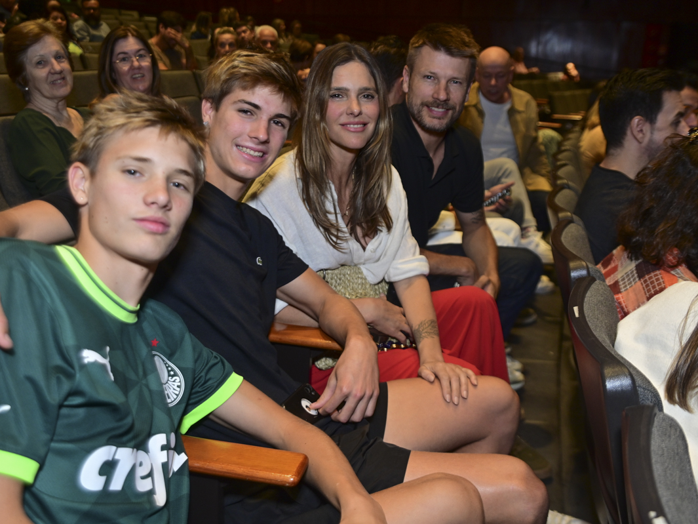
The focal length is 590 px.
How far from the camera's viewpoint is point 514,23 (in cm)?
1232

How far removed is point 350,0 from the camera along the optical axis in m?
12.9

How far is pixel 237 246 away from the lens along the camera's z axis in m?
1.33

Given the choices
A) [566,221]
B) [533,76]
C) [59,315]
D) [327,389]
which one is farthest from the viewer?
[533,76]

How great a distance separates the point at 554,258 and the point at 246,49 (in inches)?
37.2

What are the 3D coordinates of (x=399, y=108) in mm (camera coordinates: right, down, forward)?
(194, -592, 2269)

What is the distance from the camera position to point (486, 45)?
12330 mm

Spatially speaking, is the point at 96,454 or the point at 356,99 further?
the point at 356,99

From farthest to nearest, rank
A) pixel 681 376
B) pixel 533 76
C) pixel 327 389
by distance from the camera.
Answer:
pixel 533 76 > pixel 327 389 > pixel 681 376

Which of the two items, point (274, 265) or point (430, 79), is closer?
point (274, 265)

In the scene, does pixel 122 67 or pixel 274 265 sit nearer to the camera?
pixel 274 265

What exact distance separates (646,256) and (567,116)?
15.3 feet

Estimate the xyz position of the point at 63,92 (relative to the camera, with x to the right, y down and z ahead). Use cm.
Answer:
(-102, -61, 208)

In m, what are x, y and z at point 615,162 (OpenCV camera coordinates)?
(1.01, -0.38, 2.24)

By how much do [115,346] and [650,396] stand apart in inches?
32.3

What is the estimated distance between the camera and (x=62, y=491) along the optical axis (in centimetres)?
73

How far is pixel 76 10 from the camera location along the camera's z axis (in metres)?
7.97

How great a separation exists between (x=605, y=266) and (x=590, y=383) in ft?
2.63

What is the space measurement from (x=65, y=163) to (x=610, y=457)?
1.78 metres

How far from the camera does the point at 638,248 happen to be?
1.48 m

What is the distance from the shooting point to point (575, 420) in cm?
231

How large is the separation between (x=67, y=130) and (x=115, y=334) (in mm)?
1567

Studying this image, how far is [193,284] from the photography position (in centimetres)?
123
